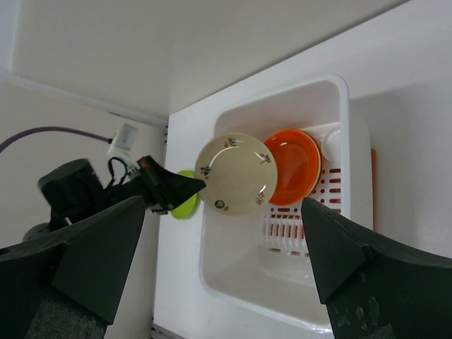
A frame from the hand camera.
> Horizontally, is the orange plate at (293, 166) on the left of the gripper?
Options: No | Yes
No
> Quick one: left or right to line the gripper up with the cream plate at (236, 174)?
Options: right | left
right
